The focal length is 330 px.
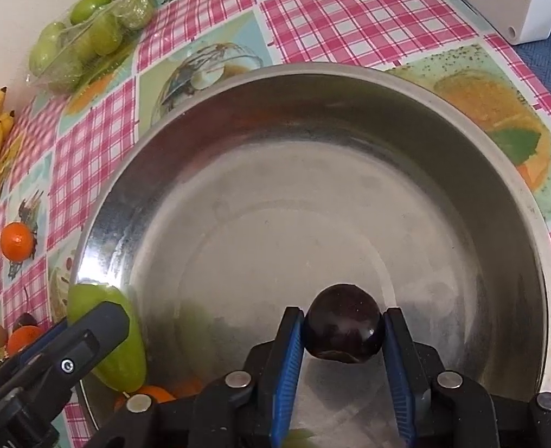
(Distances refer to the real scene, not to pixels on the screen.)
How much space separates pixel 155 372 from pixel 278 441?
12.6cm

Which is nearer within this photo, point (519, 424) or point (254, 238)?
point (519, 424)

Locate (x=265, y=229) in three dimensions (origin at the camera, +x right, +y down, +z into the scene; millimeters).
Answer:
(-5, 3, 166)

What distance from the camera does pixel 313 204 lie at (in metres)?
0.16

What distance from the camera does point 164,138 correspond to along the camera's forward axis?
176mm

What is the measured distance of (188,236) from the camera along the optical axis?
0.18m

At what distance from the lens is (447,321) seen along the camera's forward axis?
0.12m

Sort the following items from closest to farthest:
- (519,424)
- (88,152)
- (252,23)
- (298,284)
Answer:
(519,424) < (298,284) < (252,23) < (88,152)

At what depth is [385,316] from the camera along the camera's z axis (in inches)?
4.45

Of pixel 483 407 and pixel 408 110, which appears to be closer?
pixel 483 407

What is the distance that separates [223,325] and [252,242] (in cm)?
4.4

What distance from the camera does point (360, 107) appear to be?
14.3 centimetres

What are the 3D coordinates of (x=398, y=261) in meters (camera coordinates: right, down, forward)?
(0.052, 0.016, 0.135)

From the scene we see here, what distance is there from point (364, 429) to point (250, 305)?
7.8 centimetres

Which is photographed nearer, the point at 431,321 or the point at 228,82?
the point at 431,321

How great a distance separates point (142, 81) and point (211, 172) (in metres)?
0.15

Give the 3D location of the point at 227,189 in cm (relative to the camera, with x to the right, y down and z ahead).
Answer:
(-2.7, -1.9, 18.2)

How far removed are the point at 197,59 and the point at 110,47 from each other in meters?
0.16

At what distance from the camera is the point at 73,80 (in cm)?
31.9

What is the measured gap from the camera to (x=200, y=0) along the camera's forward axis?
0.932 feet

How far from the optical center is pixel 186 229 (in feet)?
0.61

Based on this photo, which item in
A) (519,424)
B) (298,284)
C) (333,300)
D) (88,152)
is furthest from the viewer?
(88,152)

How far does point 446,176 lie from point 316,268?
0.231 feet
